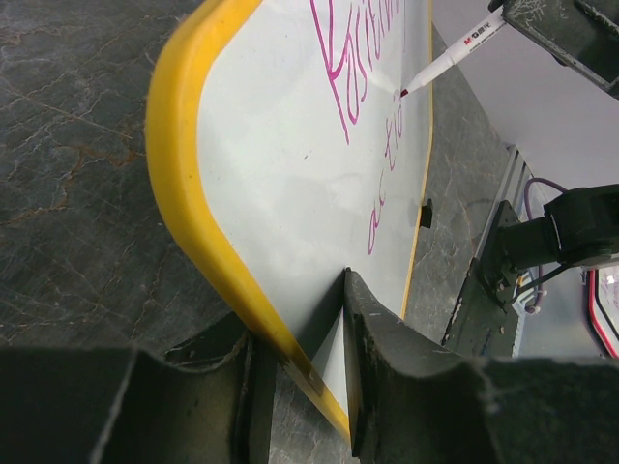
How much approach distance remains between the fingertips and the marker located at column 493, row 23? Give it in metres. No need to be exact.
0.14

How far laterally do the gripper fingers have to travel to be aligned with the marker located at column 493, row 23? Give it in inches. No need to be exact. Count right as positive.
4

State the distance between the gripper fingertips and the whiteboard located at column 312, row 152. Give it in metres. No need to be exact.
0.06

